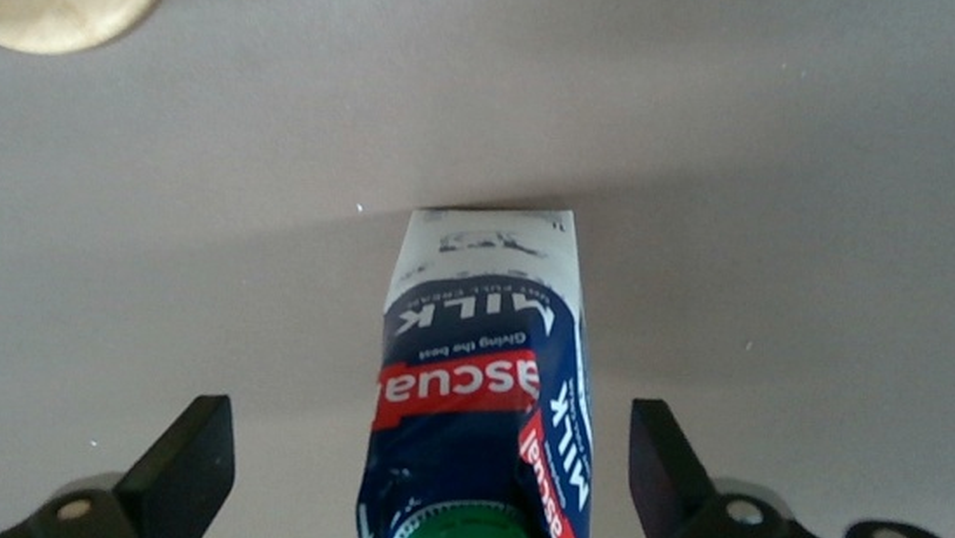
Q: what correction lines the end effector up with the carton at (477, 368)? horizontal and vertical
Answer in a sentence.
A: I'd say 0.011 m right and 0.018 m up.
